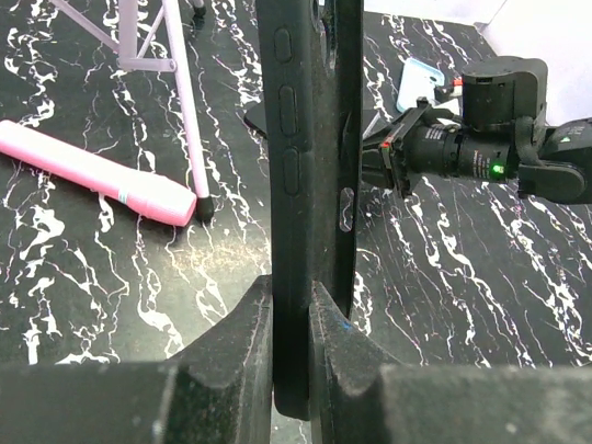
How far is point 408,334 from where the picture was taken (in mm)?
475

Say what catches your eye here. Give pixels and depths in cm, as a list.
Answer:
- black shell (306, 135): 10.5 cm

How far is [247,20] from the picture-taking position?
0.693 m

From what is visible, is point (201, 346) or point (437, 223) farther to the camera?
point (437, 223)

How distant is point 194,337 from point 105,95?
0.314 meters

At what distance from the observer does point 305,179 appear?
108 millimetres

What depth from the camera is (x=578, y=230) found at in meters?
0.683

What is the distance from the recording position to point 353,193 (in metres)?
0.177

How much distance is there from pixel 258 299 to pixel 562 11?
38.70 inches

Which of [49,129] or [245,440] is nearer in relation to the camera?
[245,440]

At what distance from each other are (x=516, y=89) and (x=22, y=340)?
475 millimetres

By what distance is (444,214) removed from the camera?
600 millimetres

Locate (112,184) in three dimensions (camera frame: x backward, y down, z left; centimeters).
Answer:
(-42.2, -3.6, 18.0)

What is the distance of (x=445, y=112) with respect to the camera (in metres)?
0.524

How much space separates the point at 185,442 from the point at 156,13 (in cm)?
69.6

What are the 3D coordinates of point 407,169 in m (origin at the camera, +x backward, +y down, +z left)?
(-0.483, -0.059, -0.125)

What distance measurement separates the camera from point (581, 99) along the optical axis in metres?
0.807

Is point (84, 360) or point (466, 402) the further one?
point (84, 360)
